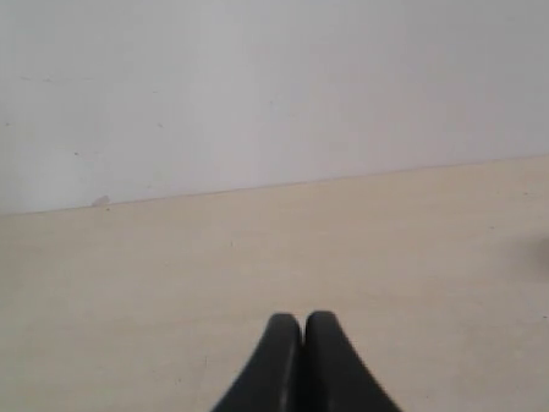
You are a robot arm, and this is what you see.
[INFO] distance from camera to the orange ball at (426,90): Not in view.
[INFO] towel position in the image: No towel in view.
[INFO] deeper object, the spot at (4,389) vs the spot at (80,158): The spot at (80,158).
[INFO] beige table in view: 1.
